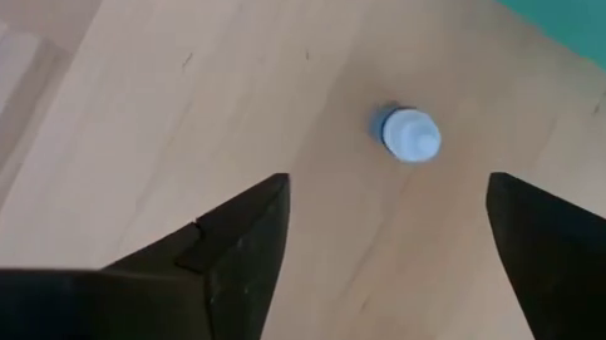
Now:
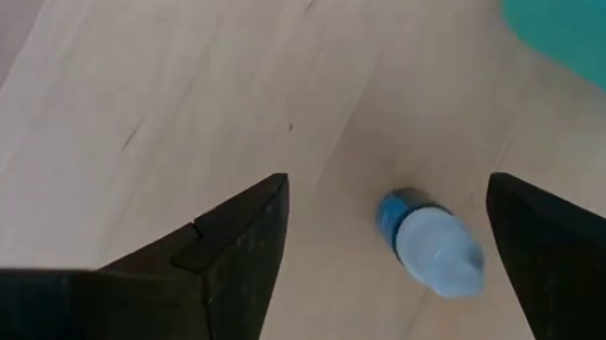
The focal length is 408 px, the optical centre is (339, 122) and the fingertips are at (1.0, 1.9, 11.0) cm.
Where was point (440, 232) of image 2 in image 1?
[411, 124]
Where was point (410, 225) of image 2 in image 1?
[391, 121]
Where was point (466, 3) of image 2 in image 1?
out of view
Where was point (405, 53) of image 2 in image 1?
[392, 1]
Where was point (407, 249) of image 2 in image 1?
[390, 137]
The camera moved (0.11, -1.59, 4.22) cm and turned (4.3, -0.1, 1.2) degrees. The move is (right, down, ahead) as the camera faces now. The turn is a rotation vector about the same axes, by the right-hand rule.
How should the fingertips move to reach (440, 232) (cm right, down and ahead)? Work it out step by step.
Match in image 1: (411, 124)
Lens distortion: small
With the camera's turn undone = (411, 124) rotated by (-4.3, 0.1, -1.2) degrees = (412, 153)
Disparity in y = 153 - 232 = -79 px
Pixels from centre = 153 - 122 = 31 px
Depth = (focal length * move down - pixels from centre * move ahead) / disparity = (408 * (-1.59) - 31 * 4.22) / (-79) = (-648.72 - 130.82) / (-79) = -779.54 / (-79) = 9.9 cm
Right of the camera = (x - centre x) * depth / focal length = (440 - 339) * 9.9 / 408 = 2.5 cm
Down from the camera = (y - centre y) * depth / focal length = (232 - 122) * 9.9 / 408 = 2.7 cm
From the fingertips = (right, down, depth) - fingertips = (2.5, 2.7, 9.9) - (1.0, 1.9, 11.0) = (1.5, 0.8, -1.1) cm
Between the fingers? yes
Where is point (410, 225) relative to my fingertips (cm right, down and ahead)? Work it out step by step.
Match in image 1: (391, 121)
Lens distortion: small
With the camera's turn undone = (391, 121) rotated by (-4.3, 0.1, -1.2) degrees = (392, 151)
Disparity in y = 151 - 225 = -74 px
Pixels from centre = 151 - 122 = 29 px
Depth = (focal length * move down - pixels from centre * move ahead) / disparity = (408 * (-1.59) - 29 * 4.22) / (-74) = (-648.72 - 122.38) / (-74) = -771.1 / (-74) = 10.4 cm
Right of the camera = (x - centre x) * depth / focal length = (410 - 339) * 10.4 / 408 = 1.8 cm
Down from the camera = (y - centre y) * depth / focal length = (225 - 122) * 10.4 / 408 = 2.6 cm
From the fingertips = (right, down, depth) - fingertips = (1.8, 2.6, 10.4) - (1.0, 1.9, 11.0) = (0.8, 0.7, -0.6) cm
Between the fingers? yes
